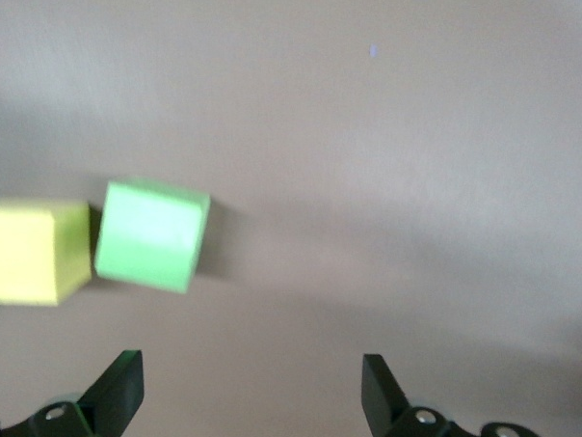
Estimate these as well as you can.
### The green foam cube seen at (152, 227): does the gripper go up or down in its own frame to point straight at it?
up

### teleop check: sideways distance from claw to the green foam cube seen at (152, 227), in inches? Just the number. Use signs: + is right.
-2.8

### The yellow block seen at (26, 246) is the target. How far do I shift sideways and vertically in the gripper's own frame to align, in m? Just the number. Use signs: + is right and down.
-0.152, -0.046

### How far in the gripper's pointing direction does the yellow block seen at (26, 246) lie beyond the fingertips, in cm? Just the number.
8.0

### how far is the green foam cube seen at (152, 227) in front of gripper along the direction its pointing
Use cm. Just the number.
8.5

